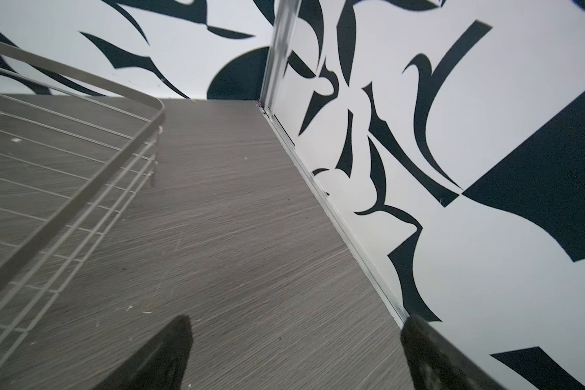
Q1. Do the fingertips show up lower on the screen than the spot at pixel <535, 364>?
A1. No.

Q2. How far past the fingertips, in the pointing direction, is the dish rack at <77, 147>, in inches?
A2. About 10.5 inches along the axis.

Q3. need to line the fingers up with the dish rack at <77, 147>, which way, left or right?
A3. Pretty sure it's left.

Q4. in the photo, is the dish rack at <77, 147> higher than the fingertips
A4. Yes.

